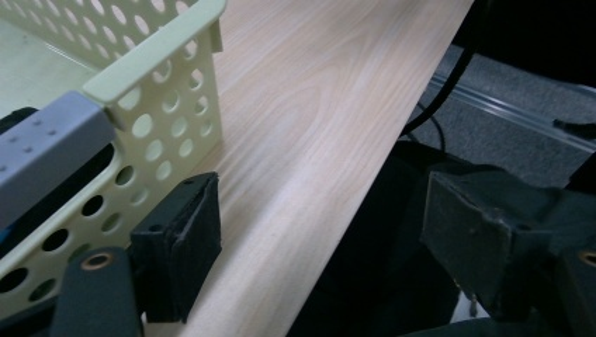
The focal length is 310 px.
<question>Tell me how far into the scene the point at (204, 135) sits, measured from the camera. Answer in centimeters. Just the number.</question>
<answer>15.5</answer>
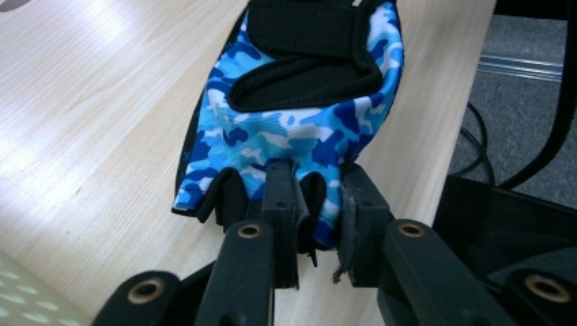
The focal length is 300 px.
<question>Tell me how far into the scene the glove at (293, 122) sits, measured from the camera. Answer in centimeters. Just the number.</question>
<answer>8.8</answer>
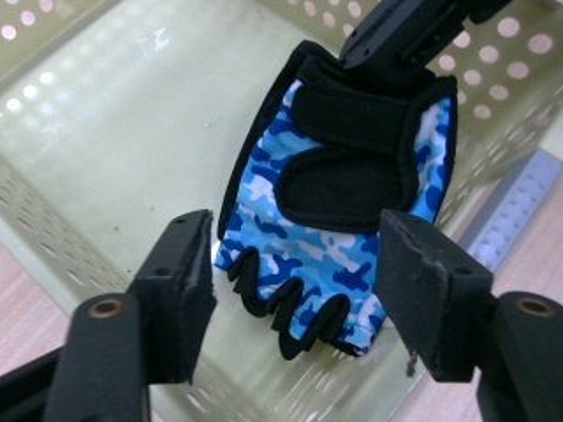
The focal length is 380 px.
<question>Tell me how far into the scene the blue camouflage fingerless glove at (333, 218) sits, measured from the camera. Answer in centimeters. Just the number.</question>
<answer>15.3</answer>
